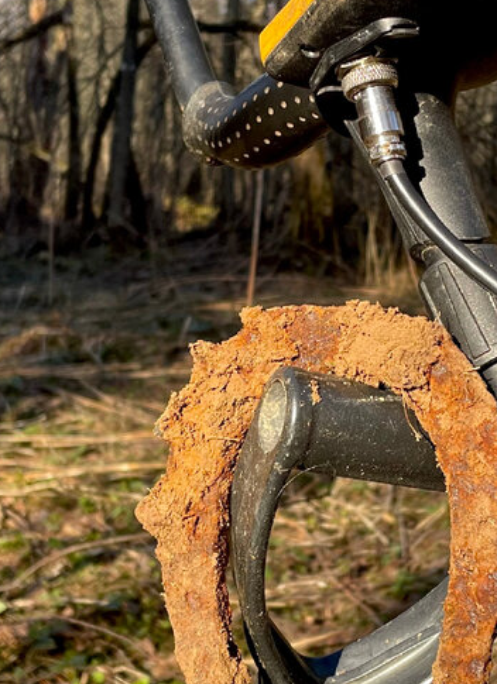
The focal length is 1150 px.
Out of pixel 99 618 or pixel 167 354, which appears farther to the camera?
pixel 167 354

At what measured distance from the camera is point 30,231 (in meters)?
8.41

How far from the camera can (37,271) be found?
655 cm

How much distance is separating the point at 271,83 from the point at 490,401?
338 mm

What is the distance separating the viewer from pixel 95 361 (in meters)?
4.18

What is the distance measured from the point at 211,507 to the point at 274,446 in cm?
10

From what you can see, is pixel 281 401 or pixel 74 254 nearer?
pixel 281 401

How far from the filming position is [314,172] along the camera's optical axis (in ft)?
18.5

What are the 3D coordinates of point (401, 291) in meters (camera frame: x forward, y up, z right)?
(4.86, 0.22, 0.66)

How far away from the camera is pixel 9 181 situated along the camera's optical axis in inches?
349

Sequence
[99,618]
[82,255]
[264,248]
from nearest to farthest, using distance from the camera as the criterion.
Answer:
[99,618] → [264,248] → [82,255]

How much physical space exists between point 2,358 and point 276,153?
11.0 feet

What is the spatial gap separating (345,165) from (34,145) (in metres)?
3.64

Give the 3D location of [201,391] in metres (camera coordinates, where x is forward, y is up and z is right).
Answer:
(0.82, -0.03, -0.03)

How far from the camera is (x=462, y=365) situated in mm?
752

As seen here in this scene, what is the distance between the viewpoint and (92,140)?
7662mm

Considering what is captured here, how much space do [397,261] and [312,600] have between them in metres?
2.84

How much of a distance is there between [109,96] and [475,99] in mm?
2564

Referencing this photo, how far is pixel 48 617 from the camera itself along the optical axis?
101 inches

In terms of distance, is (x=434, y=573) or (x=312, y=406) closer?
(x=312, y=406)

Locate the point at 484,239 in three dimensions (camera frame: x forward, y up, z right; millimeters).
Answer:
(839, 77, 176)

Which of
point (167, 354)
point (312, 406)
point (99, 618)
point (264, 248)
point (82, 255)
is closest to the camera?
point (312, 406)

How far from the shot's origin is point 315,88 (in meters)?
0.85
